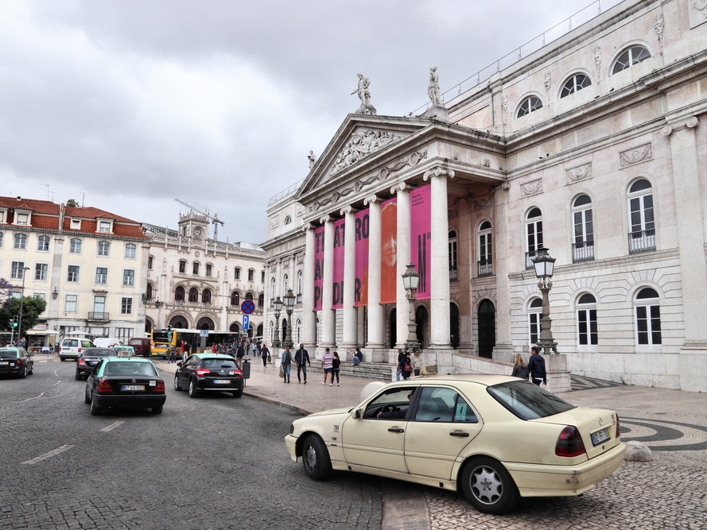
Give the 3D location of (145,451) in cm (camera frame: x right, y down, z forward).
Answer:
(-341, 307, 867)

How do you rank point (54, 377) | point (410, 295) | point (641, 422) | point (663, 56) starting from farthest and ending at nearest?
point (54, 377) → point (663, 56) → point (410, 295) → point (641, 422)

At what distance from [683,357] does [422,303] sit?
15754 millimetres

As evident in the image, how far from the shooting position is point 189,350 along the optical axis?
42750 millimetres

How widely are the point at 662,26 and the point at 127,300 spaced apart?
56.8 m

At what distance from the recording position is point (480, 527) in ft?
16.8

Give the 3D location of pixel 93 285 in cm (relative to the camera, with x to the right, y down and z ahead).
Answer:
(-2894, 230, 5869)

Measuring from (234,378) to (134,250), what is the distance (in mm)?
48780

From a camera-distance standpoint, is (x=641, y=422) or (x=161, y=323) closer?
(x=641, y=422)

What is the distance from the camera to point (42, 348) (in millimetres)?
52698

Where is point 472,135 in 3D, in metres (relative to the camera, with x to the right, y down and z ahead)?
(5.93, -6.44, 26.14)

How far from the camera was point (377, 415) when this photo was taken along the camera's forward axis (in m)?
6.65

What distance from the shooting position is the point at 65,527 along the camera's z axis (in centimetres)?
510

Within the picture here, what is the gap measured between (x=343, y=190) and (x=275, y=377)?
12.8 meters

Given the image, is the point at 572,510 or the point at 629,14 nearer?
the point at 572,510

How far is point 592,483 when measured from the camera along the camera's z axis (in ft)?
17.3

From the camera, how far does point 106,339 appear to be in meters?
44.4

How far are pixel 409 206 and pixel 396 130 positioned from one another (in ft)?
14.3

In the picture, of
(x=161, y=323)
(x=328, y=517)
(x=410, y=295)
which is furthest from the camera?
(x=161, y=323)

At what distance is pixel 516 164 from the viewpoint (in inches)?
1060

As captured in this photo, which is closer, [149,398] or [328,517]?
[328,517]

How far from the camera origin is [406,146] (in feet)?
89.3

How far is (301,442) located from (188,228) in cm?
7332
